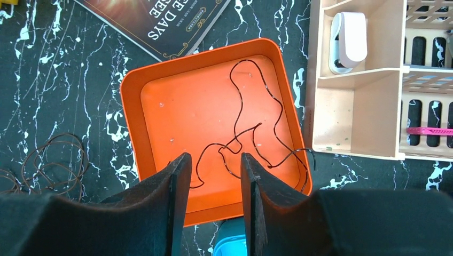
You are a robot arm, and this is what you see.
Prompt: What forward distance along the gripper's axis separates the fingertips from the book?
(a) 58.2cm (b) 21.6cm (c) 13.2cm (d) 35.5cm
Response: (b) 21.6cm

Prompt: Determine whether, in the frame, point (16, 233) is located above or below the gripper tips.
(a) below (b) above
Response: (a) below

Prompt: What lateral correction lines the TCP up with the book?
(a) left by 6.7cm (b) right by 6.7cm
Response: (a) left by 6.7cm

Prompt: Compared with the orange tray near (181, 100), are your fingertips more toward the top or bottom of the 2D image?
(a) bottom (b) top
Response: (a) bottom

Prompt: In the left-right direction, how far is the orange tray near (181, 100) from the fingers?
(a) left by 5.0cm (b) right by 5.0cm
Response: (a) left by 5.0cm

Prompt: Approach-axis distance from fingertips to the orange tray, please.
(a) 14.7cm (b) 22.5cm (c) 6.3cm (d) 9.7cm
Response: (a) 14.7cm

